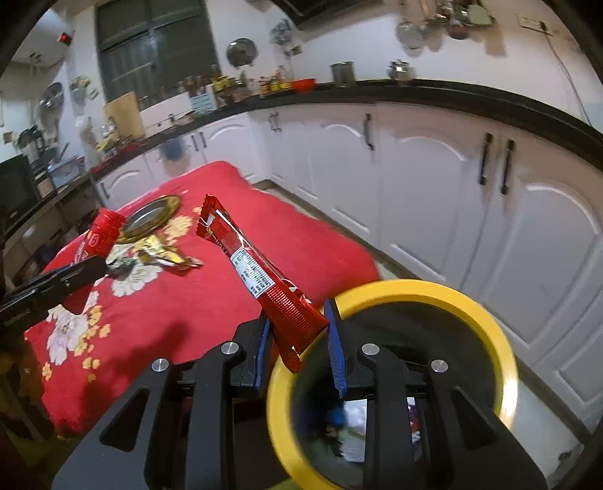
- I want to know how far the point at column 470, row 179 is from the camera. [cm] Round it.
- Depth: 43 centimetres.
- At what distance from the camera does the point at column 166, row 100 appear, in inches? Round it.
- 60 inches.
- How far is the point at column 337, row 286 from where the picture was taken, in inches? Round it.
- About 10 inches from the camera.
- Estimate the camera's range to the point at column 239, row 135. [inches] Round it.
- Looks like 60 inches.
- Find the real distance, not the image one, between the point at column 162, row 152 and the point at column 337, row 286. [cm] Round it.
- Straight line: 161 centimetres.
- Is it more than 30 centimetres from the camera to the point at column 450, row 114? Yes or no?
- Yes.
